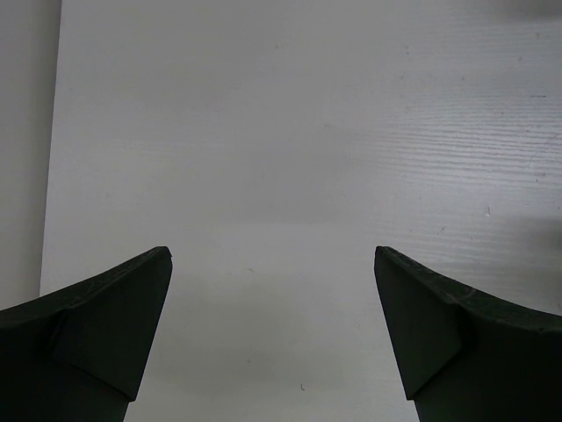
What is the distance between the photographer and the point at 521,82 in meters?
0.243

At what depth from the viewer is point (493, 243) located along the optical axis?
244 millimetres

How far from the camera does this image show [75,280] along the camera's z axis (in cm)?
30.1

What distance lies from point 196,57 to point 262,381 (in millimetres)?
270

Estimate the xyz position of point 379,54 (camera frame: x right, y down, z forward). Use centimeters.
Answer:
(7.4, -12.3, 26.1)

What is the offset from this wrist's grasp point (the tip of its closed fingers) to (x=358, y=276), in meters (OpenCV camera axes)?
(0.063, 0.029, 0.110)

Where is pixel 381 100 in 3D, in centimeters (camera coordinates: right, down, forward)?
(7.4, -8.7, 26.0)

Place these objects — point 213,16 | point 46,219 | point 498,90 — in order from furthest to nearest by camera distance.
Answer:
point 46,219 > point 213,16 > point 498,90

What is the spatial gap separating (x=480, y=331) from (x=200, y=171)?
9.72 inches

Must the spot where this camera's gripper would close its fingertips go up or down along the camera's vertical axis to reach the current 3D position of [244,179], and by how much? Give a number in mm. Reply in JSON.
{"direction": "up", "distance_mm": 45}

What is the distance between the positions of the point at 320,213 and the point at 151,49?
0.202 metres

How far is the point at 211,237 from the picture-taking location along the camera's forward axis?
28.0 cm

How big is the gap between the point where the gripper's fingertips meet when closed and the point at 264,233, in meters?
0.124

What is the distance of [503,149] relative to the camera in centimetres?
24.4

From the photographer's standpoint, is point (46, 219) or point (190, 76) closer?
point (190, 76)

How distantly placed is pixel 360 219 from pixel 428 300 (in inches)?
6.59

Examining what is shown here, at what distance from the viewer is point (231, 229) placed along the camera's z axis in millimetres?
278

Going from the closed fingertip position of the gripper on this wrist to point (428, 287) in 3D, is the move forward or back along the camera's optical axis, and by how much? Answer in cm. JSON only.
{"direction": "back", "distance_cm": 5.4}

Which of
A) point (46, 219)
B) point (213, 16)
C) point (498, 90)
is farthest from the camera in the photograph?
point (46, 219)

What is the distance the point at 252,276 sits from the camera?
0.898ft

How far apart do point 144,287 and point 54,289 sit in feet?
0.785

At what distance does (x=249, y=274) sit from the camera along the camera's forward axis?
0.274 m

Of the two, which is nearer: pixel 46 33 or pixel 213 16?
pixel 213 16

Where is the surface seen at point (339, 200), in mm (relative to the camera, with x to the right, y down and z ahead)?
(43, -11, 263)

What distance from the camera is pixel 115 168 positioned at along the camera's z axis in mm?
297

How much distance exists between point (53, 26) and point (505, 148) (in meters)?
0.396
